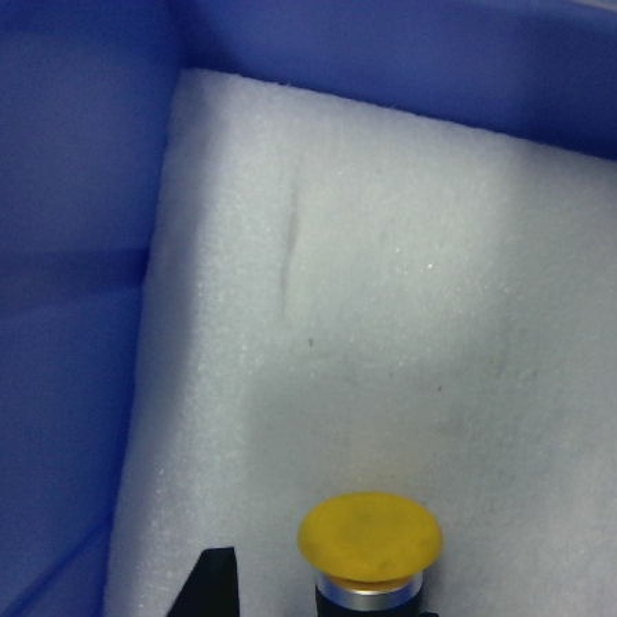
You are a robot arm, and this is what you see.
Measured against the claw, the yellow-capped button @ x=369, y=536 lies left.
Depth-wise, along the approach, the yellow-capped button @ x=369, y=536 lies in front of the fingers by 8 mm.
